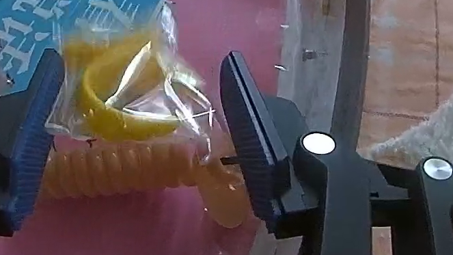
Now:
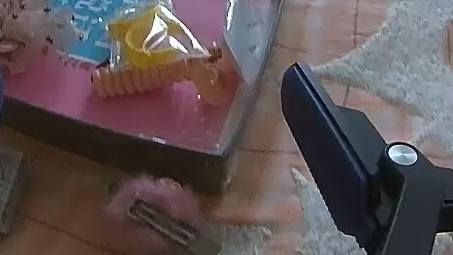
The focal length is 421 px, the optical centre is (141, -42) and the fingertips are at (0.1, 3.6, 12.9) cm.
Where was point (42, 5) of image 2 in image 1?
out of view
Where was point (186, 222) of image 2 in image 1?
out of view
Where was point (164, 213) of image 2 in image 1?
out of view
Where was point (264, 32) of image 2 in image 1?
[327, 74]
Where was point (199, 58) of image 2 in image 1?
[216, 154]
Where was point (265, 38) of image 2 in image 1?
[328, 86]
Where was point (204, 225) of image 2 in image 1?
out of view
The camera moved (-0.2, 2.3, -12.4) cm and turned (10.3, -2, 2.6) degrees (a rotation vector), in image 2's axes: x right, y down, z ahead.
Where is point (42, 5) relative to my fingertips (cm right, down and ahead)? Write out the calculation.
Same point in image 1: out of view, so can't triangulate
Depth ≈ 28.3 cm
Right of the camera ≈ -6.8 cm
Down from the camera ≈ 3.3 cm
Offset = (right, down, depth) − fingertips = (-6.8, 3.3, 28.3) − (0.1, 3.6, 12.9) = (-6.9, -0.3, 15.4) cm
Is that point where the fingertips would close? no
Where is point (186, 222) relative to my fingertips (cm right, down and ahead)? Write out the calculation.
Same point in image 1: out of view, so can't triangulate
Depth ≈ 14.6 cm
Right of the camera ≈ 1.9 cm
Down from the camera ≈ 10.8 cm
Offset = (right, down, depth) − fingertips = (1.9, 10.8, 14.6) − (0.1, 3.6, 12.9) = (1.8, 7.2, 1.7) cm
Is that point where the fingertips would close? no
